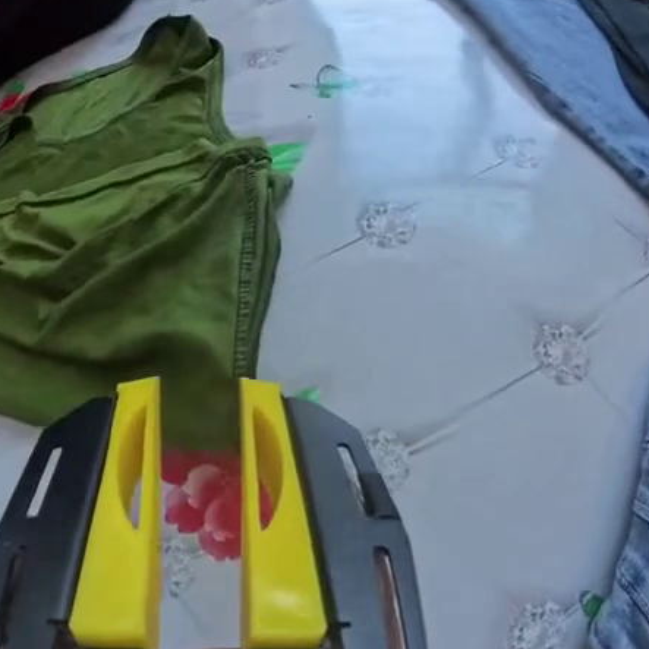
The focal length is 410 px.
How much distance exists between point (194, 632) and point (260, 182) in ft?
0.80

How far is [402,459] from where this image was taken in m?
0.18

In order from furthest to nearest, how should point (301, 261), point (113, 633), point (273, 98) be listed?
point (273, 98), point (301, 261), point (113, 633)

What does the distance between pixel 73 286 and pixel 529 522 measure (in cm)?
28.3

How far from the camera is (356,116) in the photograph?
0.28 metres

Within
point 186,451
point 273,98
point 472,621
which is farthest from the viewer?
point 273,98

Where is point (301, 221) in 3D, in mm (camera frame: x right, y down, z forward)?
(-12, -59, 242)

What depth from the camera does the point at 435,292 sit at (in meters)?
0.22

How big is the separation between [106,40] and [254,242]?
436 mm

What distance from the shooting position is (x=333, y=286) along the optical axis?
221 mm

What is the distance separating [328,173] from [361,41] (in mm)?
169

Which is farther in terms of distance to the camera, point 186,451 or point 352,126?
point 352,126

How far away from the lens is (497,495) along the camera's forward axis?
172mm

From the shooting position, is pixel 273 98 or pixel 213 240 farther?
pixel 273 98

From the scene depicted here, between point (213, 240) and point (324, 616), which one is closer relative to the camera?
point (324, 616)

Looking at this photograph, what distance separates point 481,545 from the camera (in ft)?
0.54

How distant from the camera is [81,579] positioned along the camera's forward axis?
0.05m

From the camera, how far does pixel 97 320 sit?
0.709 feet

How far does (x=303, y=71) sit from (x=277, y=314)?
8.77 inches

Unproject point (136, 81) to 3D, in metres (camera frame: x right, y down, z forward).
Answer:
(-0.160, -0.247, 0.342)

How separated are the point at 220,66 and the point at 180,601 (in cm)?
39.5

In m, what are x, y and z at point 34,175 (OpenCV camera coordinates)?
(-0.252, -0.152, 0.305)

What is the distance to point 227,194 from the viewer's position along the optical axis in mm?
238
